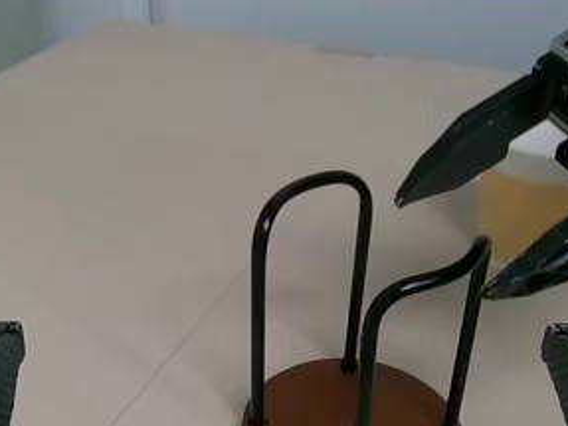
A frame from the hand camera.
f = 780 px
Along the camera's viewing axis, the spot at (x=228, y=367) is 382 mm out.
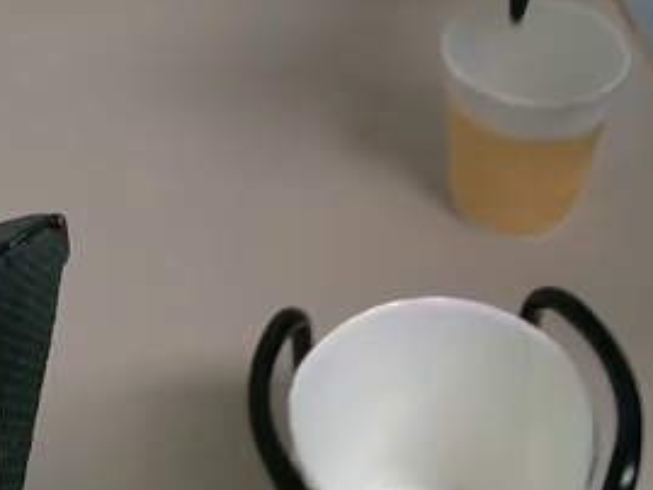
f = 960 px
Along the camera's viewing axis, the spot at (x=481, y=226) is 418 mm out.
